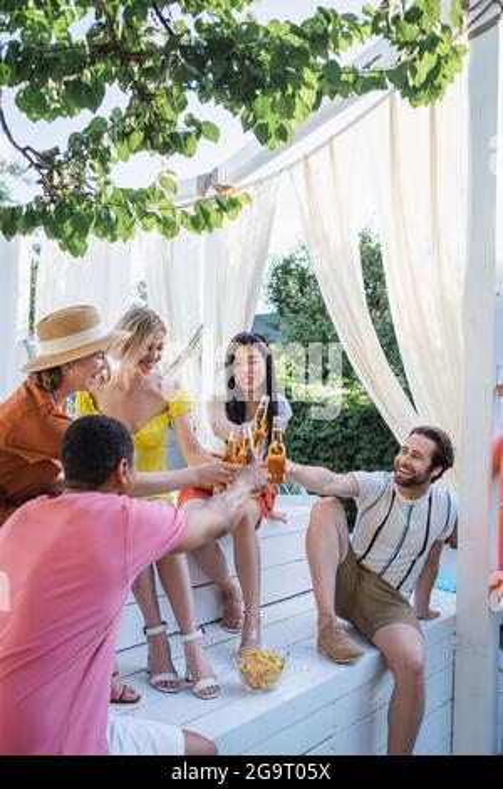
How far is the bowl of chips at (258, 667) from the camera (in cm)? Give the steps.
Edges: (235, 664), (286, 664)
Physical size ≈ 14.5 cm
Size in the image = 286 − 235 = 51 px
Focal length ≈ 720 px
Distance from the camera = focal length × physical size ÷ size in the image = 720 × 14.5 ÷ 51 = 204.7 cm
